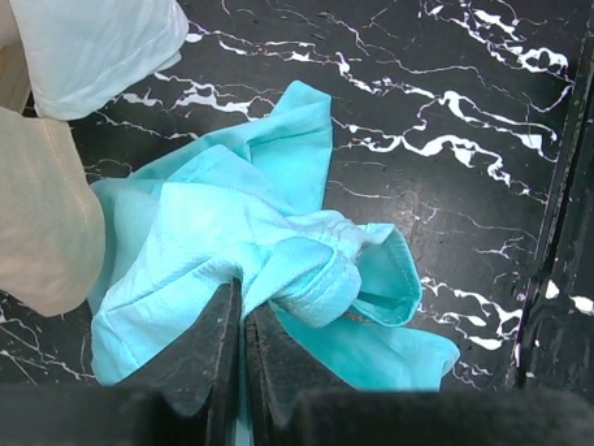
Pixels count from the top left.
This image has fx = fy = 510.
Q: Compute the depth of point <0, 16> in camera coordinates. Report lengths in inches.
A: 13.3 inches
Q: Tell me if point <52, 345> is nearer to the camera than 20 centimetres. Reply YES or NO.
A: NO
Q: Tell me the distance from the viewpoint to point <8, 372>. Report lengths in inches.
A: 15.1 inches
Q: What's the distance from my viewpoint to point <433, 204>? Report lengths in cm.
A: 44.2 centimetres
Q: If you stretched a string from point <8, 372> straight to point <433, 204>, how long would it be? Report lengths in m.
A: 0.375 metres
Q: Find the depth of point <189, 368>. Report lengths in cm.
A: 8.4 centimetres
